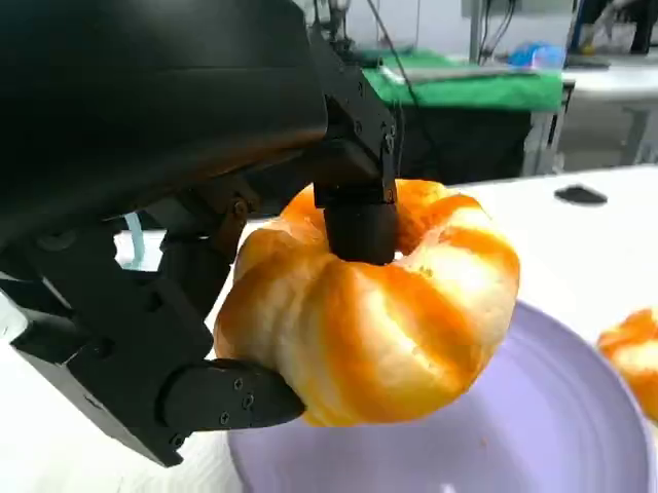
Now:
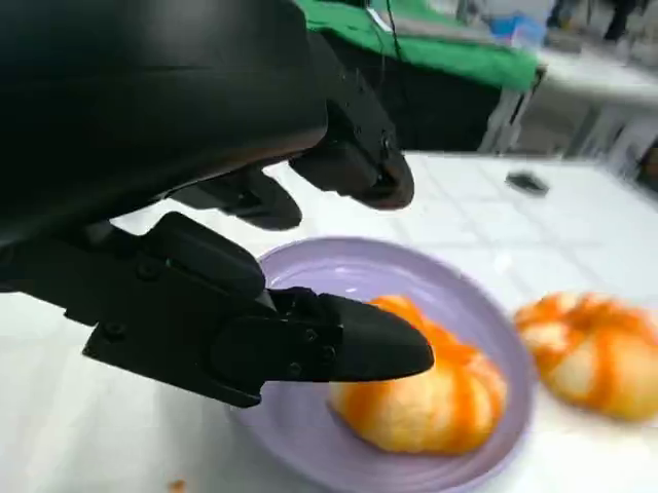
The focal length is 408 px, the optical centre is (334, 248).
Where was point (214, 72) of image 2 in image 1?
on the gripper
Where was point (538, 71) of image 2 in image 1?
[565, 86]
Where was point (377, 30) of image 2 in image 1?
[391, 82]
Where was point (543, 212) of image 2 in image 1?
[604, 223]
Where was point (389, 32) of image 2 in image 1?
[401, 81]
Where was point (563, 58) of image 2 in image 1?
[591, 72]
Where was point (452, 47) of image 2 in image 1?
[469, 83]
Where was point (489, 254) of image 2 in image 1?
[549, 276]
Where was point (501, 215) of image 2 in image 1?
[555, 233]
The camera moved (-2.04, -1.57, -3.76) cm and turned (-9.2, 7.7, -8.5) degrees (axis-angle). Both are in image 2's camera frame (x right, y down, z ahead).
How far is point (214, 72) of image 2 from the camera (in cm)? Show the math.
In image 1: it moves with the camera, so can't triangulate
Depth by eye ≈ 6.5 cm
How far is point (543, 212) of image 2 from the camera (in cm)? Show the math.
In image 1: (604, 223)
Lens distortion: small
Corrected for the turn = (604, 223) rotated by (9.2, -7.7, 8.5) degrees = (540, 195)
Shift in y = 195 - 212 = -17 px
Pixels from centre = 195 - 248 = -53 px
Depth = (focal length · move down - pixels from centre · move ahead) / shift = (408 · (-1.57) - (-53) · (-3.76)) / (-17) = (-640.56 - 199.28) / (-17) = -839.84 / (-17) = 49.4 cm
